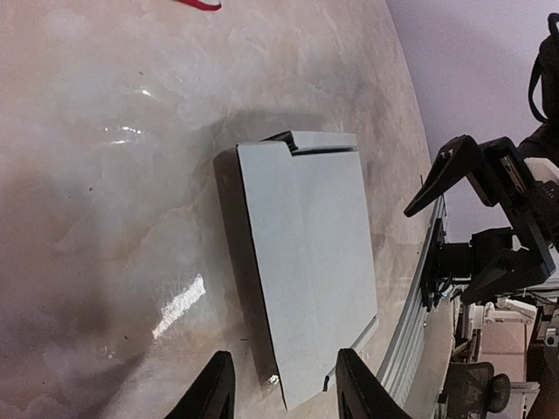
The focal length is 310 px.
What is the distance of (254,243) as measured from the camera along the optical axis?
11.9 centimetres

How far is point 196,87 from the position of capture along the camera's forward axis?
0.125 meters

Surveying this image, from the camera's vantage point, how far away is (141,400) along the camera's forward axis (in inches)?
3.69

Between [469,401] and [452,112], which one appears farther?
[469,401]

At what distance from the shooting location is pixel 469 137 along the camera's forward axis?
20.0 centimetres

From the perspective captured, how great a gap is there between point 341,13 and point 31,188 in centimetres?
30.7

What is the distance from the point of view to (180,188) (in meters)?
0.118

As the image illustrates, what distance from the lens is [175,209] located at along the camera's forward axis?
11.5 centimetres

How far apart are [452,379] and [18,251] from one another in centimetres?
259.6

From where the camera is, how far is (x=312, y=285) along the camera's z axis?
144 mm

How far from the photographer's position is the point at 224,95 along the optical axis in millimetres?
138

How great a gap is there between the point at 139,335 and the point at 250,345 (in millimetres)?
61

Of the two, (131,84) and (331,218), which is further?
(331,218)

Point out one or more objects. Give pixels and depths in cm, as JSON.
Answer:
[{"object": "paper box", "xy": [306, 262], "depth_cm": 13.9}]

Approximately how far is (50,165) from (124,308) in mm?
54

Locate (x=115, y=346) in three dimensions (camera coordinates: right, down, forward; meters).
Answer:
(-0.057, 0.047, 0.090)

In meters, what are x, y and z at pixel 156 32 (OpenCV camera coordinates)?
(-0.052, -0.074, 0.108)

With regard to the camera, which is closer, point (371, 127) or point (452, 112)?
point (371, 127)
